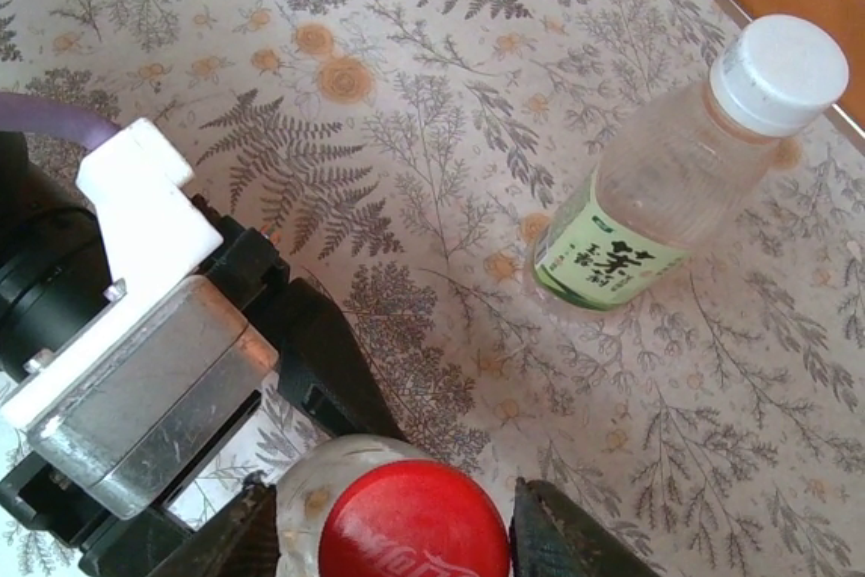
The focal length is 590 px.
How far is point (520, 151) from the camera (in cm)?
41.5
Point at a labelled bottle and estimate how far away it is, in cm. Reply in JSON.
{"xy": [672, 180], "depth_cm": 24.0}
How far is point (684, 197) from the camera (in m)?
0.243
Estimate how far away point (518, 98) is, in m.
0.430
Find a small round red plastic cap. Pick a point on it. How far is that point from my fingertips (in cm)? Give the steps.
Where the fingertips would meet: at (396, 512), depth: about 9.6 cm
Small round red plastic cap: at (414, 550), depth: about 8.6 cm
Forward = object depth - fingertip depth = 8.6 - 9.6 = -1.0 cm
Right of the fingertips: about 0.2 cm
Down from the fingertips: about 0.2 cm
Distance = sqrt(forward^2 + right^2 + down^2) = sqrt((-1.0)^2 + 0.2^2 + 0.2^2) = 1.0 cm
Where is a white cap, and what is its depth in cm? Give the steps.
Location: (779, 76)
Edges: (734, 120), (823, 31)
Apparent span = sqrt((823 - 734)^2 + (120 - 31)^2) = 126 px
Real span: about 4.1 cm
Depth = focal length * real span / apparent span = 590 * 4.1 / 126 = 19.2 cm
